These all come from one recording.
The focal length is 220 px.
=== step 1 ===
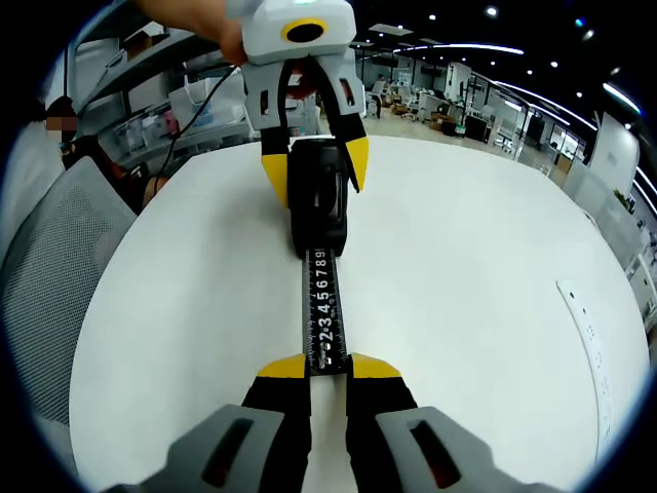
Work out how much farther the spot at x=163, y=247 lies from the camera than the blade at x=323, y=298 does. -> Roughly 54 millimeters
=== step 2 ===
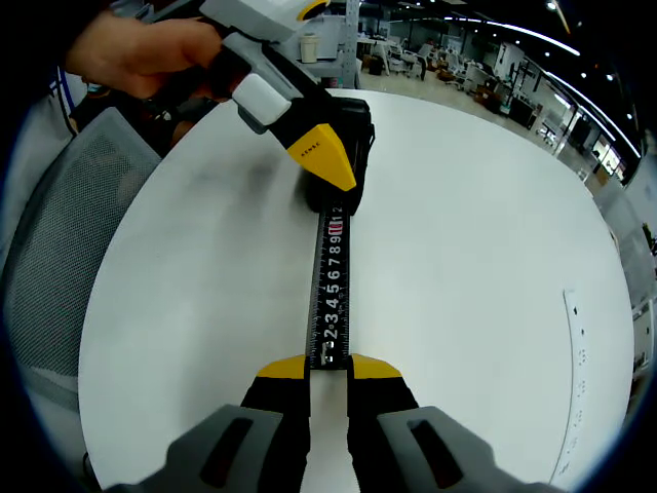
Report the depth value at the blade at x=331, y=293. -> Roughly 127 millimeters
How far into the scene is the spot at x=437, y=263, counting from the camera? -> Roughly 163 millimeters
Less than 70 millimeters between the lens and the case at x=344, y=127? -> No
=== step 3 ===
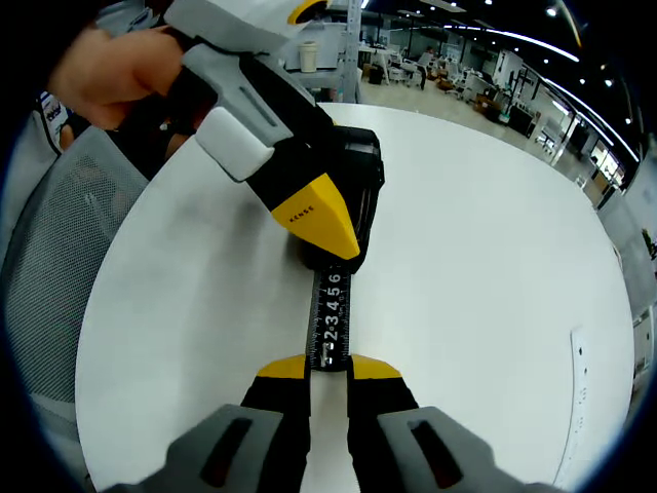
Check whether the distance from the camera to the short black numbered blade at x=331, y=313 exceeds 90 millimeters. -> Yes
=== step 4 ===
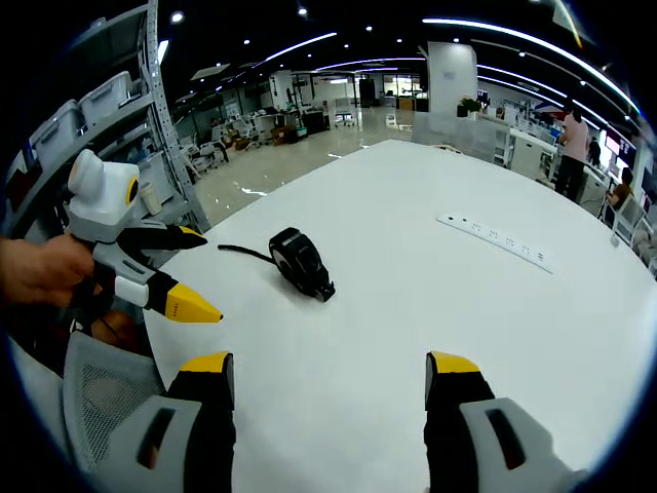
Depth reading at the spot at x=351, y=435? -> Roughly 168 millimeters
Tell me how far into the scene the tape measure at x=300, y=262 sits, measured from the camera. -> Roughly 285 millimeters
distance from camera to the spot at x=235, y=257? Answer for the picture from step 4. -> Roughly 403 millimeters
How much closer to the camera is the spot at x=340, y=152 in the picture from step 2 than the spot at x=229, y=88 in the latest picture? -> 4103 millimeters
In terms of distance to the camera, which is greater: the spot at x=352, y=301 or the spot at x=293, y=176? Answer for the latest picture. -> The spot at x=293, y=176
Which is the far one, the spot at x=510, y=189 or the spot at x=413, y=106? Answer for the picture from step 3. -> The spot at x=413, y=106
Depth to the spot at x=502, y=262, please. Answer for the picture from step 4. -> Roughly 312 millimeters
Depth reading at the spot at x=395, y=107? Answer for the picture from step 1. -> Roughly 3999 millimeters
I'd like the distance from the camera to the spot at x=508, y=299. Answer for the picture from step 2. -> Roughly 146 millimeters
